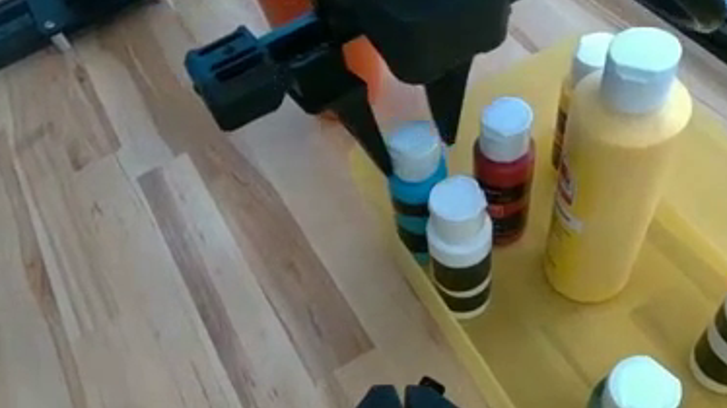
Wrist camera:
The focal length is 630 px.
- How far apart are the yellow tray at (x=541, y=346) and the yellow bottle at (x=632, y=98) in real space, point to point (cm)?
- 15.8 centimeters.
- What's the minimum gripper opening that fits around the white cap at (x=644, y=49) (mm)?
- 25 millimeters.
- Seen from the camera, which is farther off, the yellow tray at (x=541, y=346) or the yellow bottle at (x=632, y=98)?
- The yellow tray.
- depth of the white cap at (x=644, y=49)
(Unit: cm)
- 24.3 centimeters.
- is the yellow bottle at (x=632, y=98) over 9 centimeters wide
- No.
